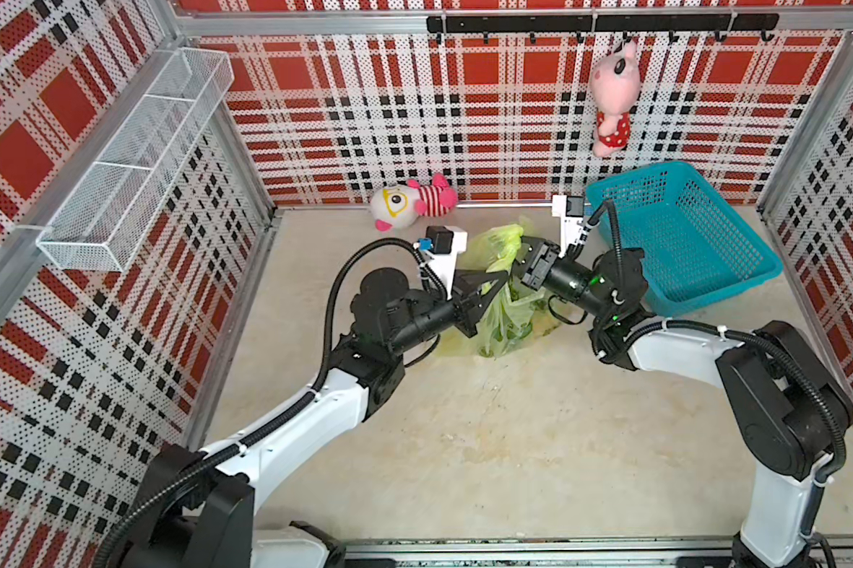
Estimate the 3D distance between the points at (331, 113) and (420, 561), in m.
0.837
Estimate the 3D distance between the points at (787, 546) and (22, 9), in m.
1.109
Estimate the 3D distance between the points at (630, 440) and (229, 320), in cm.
83.5
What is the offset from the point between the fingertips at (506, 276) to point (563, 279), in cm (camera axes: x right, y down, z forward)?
8.2, 0.4, -0.5
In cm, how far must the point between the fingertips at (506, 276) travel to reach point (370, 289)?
21.7
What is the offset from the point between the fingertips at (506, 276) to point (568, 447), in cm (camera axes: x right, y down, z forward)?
10.6, 29.1, 12.5
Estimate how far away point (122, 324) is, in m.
0.806
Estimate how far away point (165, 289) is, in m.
0.915
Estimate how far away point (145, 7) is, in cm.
86.5
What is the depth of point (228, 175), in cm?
112.6
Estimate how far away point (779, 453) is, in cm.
50.6
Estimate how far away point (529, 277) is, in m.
0.743
